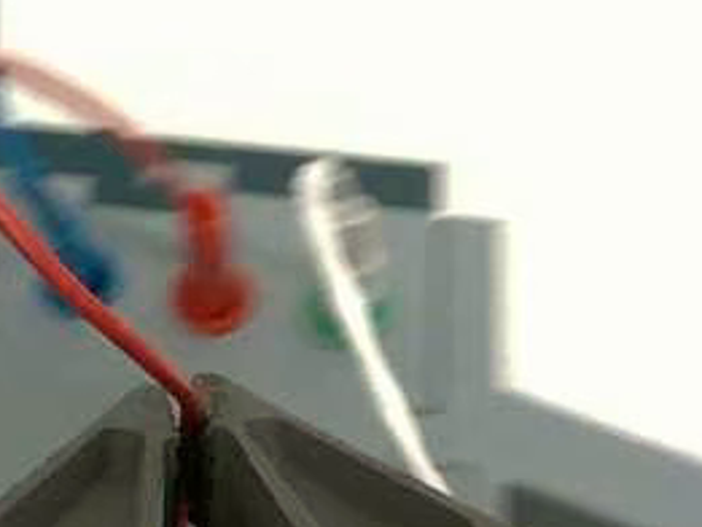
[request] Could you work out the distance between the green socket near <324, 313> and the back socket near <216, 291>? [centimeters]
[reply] 2 cm
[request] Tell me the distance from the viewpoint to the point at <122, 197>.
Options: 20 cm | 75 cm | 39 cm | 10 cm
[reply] 20 cm
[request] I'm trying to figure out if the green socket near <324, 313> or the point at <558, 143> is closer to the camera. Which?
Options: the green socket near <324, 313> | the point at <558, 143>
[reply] the green socket near <324, 313>
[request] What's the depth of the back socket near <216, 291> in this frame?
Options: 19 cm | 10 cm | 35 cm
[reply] 19 cm
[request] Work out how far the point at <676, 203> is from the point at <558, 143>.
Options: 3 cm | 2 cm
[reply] 3 cm
